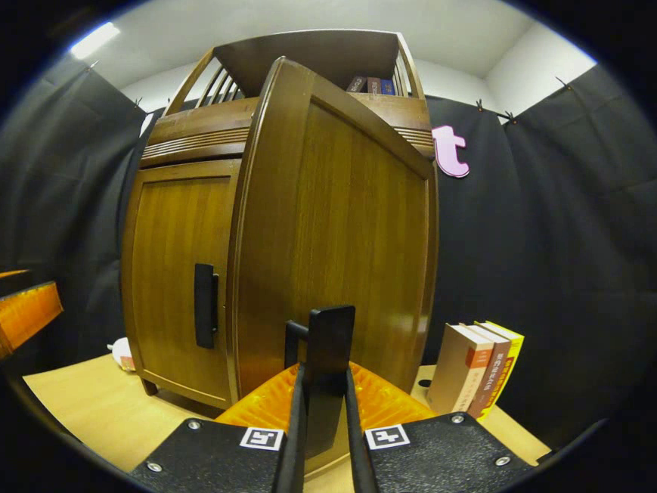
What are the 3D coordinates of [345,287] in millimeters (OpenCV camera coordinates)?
(15, 40, 203)

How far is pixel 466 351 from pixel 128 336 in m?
0.730

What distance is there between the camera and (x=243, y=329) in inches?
5.31

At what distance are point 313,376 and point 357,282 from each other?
4.67 inches

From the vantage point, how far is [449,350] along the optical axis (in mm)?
473

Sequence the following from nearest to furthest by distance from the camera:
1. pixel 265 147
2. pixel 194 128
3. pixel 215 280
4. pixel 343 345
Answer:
pixel 343 345 < pixel 265 147 < pixel 215 280 < pixel 194 128

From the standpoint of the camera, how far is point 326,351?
0.389 feet

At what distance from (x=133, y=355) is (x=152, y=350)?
0.293ft

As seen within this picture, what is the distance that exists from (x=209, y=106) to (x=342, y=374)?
0.557m

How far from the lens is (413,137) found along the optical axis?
338mm

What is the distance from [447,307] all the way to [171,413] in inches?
38.12

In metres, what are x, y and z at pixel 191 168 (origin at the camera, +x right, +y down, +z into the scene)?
(-0.247, -0.163, 0.370)

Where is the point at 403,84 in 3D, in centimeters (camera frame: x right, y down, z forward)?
(21.4, -51.9, 51.5)

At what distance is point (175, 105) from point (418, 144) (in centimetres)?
58.0

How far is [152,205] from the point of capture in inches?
14.86

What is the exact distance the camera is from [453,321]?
0.819m

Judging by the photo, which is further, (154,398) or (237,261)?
(154,398)

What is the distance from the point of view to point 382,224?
250 mm

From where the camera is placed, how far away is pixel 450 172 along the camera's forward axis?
880 millimetres

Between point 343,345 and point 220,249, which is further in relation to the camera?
point 220,249

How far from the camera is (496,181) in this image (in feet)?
2.801

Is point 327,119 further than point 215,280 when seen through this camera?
No

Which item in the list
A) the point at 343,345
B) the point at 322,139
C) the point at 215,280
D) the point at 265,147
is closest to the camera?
the point at 343,345
